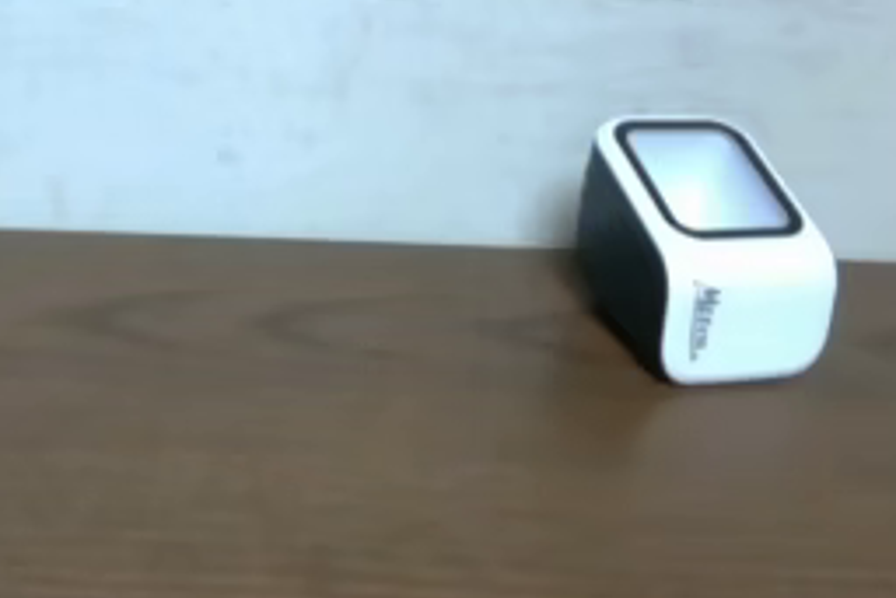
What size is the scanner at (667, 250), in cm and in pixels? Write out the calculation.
Actual span ≈ 12.0 cm
Opposite edges: (575, 250), (831, 250)
Span in pixels = 831 − 575 = 256 px
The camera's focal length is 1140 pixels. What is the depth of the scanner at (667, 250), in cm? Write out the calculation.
Depth = focal length × actual span / span in pixels = 1140 × 12.0 / 256 = 53.4 cm
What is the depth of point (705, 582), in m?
0.396
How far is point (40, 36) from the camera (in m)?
0.548
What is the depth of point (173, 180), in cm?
59.2
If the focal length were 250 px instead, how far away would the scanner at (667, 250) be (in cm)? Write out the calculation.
Depth = focal length × actual span / span in pixels = 250 × 12.0 / 256 = 11.7 cm
